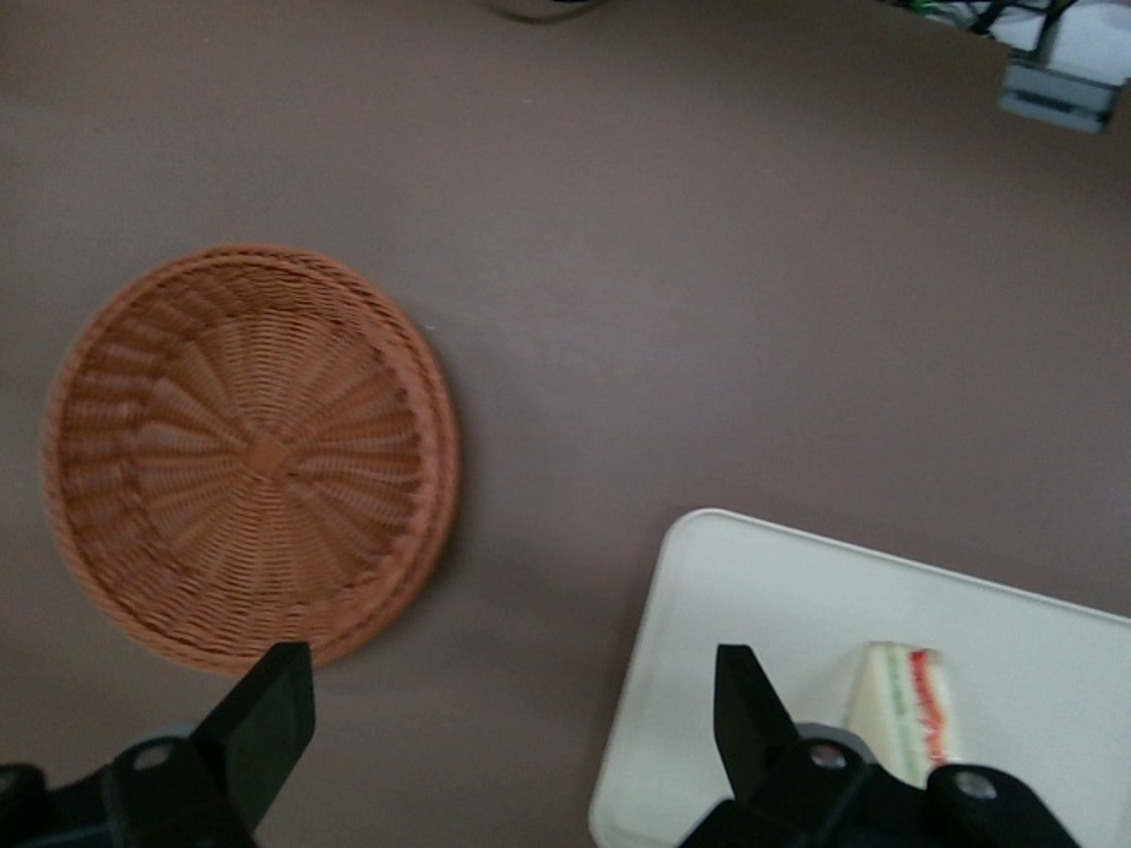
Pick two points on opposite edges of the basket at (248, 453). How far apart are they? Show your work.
Physical span ≈ 29.2 cm
Edge pixels: (45, 461), (458, 461)
Apparent span = 458 − 45 = 413 px
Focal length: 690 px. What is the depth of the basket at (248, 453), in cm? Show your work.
Distance = focal length × physical span ÷ apparent span = 690 × 29.2 ÷ 413 = 48.8 cm
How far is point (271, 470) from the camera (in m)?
0.506
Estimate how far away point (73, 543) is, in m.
0.472
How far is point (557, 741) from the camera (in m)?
0.502
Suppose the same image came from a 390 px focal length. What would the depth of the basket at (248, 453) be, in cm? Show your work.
Distance = focal length × physical span ÷ apparent span = 390 × 29.2 ÷ 413 = 27.6 cm
